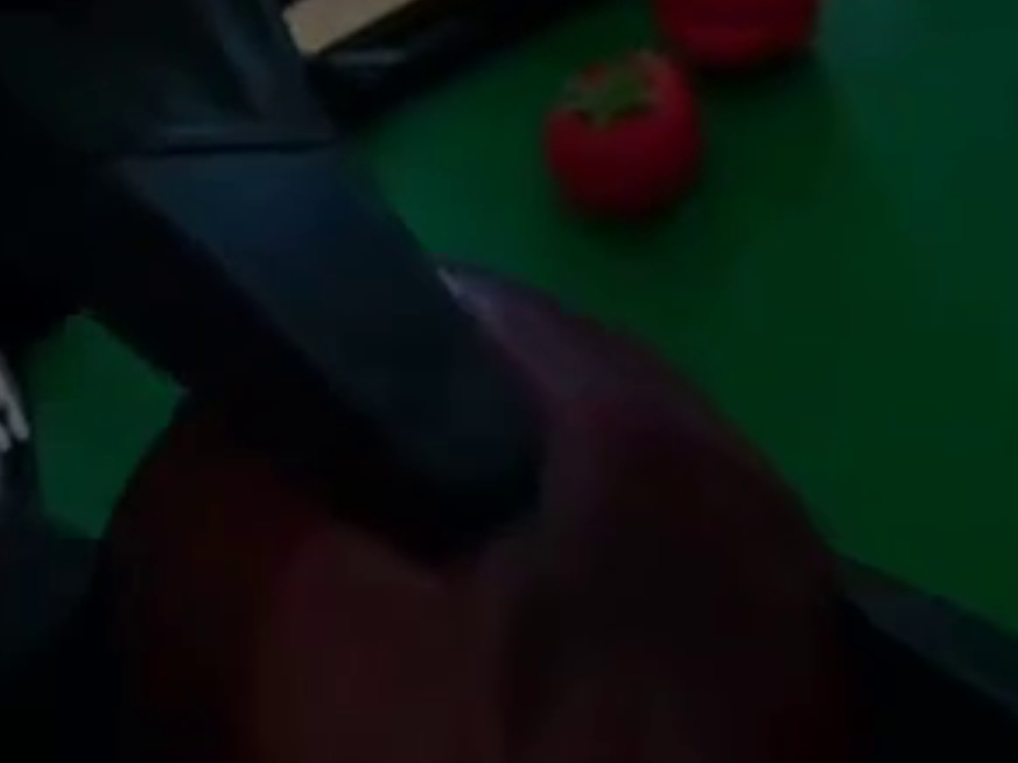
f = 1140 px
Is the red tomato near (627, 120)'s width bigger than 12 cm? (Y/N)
N

